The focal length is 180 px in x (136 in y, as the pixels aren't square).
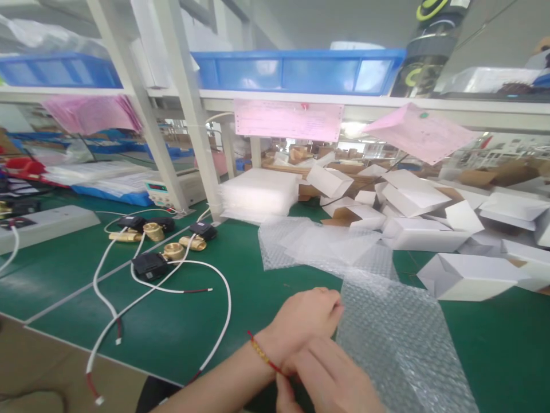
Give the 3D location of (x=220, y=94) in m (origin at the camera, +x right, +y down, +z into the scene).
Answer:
(-0.117, -0.332, 0.430)

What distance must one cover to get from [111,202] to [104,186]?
111 millimetres

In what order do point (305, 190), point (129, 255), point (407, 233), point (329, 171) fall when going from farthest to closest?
point (305, 190) > point (329, 171) > point (129, 255) > point (407, 233)

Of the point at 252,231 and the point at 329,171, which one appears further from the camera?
the point at 329,171

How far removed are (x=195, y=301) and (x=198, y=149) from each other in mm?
458

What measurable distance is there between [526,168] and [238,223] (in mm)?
1170

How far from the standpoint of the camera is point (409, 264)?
1.471 ft

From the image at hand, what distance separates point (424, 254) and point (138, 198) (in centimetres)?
101.5

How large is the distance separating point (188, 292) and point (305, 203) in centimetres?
59.1

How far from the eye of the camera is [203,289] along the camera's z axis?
387mm

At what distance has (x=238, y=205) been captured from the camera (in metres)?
0.599

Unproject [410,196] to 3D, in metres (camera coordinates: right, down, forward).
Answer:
(0.384, -0.036, 0.474)

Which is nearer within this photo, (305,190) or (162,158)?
(162,158)

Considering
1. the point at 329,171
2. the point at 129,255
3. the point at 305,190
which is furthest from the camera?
the point at 305,190

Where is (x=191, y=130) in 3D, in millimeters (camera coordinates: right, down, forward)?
(-198, -242, 472)

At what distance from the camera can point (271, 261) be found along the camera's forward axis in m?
0.456

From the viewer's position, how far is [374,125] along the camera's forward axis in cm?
33.4

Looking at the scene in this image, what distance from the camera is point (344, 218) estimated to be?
644 millimetres

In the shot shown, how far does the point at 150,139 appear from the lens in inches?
21.04

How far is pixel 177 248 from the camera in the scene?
0.443 metres

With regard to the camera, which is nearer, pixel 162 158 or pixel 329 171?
pixel 162 158

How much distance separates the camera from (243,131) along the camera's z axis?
43.6cm

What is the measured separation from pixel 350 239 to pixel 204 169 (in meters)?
0.492
